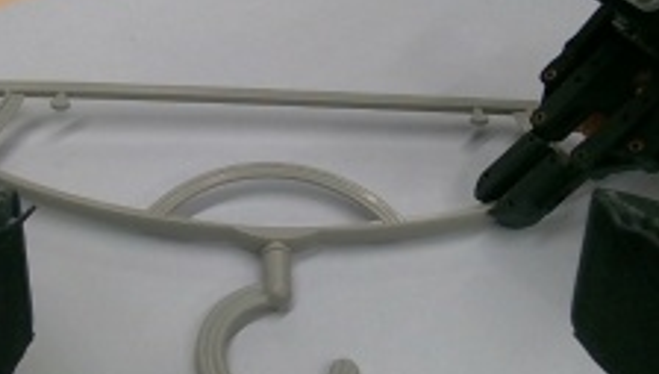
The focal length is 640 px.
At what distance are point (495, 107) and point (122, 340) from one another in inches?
9.30

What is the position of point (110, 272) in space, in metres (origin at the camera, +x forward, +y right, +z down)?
(0.270, -0.096, 0.038)

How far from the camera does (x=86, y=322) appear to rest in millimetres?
250

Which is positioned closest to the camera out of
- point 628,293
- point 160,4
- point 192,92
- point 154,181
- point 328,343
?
point 628,293

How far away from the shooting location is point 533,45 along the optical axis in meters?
0.455

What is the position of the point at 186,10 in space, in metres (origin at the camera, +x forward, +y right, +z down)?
(0.439, -0.101, -0.125)

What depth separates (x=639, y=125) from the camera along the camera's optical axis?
28.8 cm

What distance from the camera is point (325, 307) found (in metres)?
0.274

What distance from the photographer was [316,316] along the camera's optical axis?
27.0cm

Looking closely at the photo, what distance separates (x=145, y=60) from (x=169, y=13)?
6.1 cm

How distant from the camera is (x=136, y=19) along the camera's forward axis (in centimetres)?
42.2

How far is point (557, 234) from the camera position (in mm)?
325

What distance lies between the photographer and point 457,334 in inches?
10.80

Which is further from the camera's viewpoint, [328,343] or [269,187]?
[269,187]

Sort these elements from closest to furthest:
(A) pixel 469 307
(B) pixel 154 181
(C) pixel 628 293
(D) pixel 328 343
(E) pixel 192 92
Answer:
(C) pixel 628 293, (D) pixel 328 343, (A) pixel 469 307, (B) pixel 154 181, (E) pixel 192 92

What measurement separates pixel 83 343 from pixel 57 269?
4.1 centimetres

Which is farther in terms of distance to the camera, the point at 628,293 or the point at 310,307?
the point at 310,307

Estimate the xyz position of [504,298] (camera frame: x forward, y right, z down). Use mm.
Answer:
(292, 75, 49)

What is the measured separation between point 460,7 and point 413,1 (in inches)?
1.35

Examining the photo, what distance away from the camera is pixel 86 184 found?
1.003ft

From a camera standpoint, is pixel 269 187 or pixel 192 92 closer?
pixel 269 187

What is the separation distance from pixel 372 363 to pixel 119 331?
0.336ft

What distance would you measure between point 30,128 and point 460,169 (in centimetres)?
23.4
